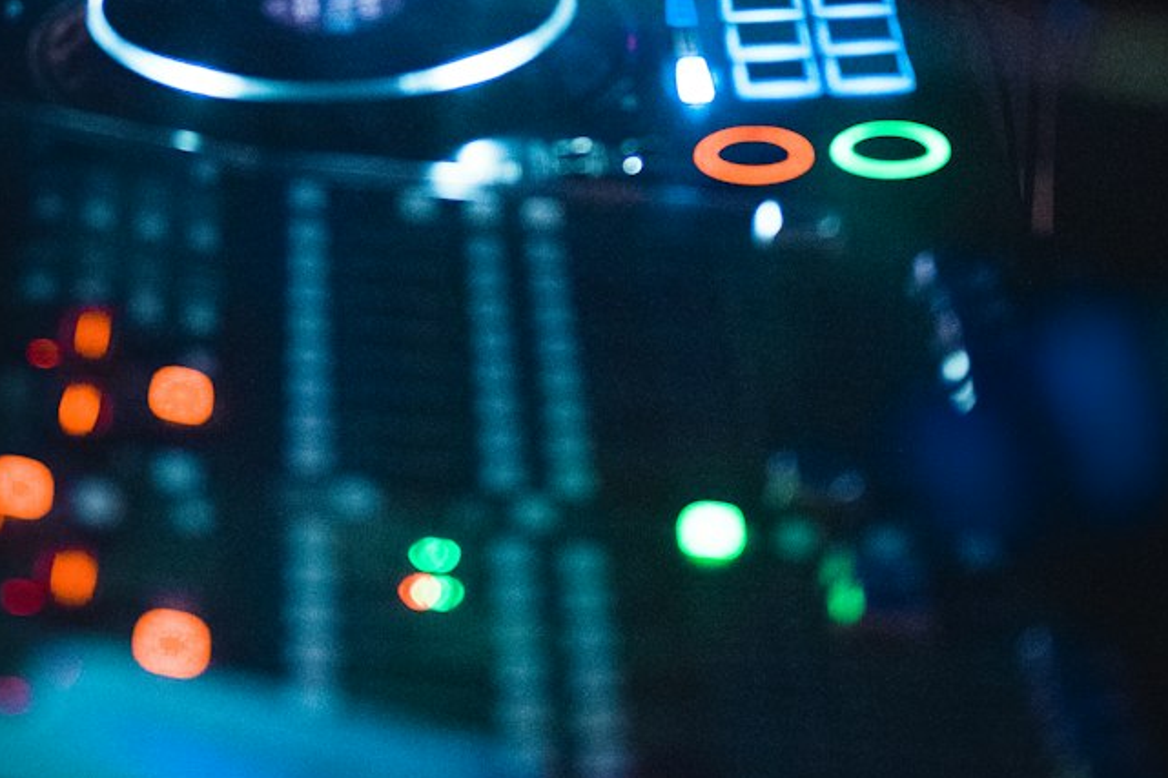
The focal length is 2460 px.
How far away from the viewer does the illuminated jog wheel ring at (334, 2) sit? Roughly is fine. Spell it out.
=> Ninety-two centimetres
